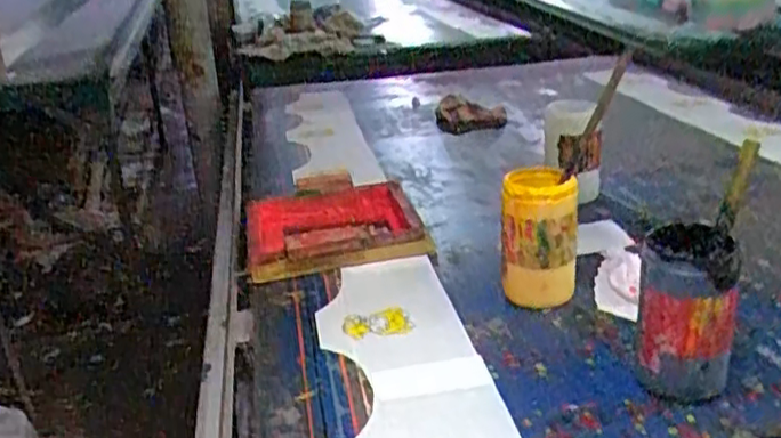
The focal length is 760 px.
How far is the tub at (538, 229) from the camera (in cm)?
101.6
